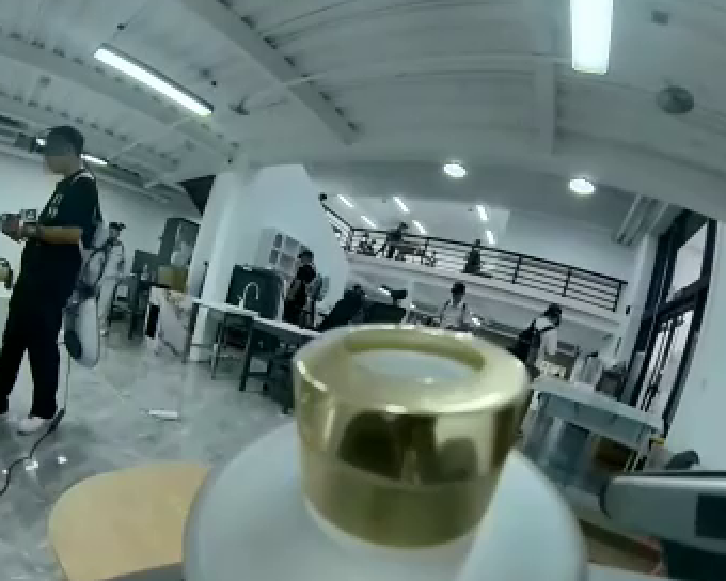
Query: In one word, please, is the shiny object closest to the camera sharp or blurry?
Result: Blurry
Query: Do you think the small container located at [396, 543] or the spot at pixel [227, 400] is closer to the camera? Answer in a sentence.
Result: That would be the small container located at [396, 543].
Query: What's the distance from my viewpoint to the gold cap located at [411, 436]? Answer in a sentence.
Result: It's 0.06m away.
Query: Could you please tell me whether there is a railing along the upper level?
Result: Yes, there is.
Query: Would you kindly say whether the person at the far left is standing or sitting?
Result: The person at the far left is standing.
